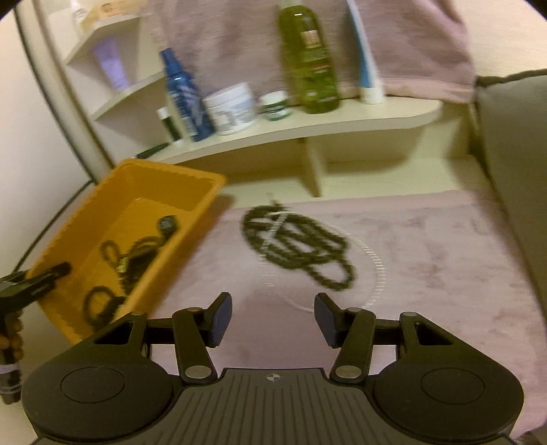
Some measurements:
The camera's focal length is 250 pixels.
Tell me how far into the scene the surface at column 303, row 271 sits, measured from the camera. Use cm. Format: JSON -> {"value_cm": 24.6}
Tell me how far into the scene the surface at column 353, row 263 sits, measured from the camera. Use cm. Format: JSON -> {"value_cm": 23.2}
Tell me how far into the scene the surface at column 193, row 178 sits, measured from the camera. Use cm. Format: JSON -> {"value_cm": 33.9}
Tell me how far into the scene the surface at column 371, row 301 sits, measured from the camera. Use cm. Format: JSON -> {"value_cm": 19.8}
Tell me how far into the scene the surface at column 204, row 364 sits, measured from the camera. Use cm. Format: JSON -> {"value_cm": 5.9}
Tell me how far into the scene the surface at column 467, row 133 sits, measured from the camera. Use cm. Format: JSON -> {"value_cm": 26.9}
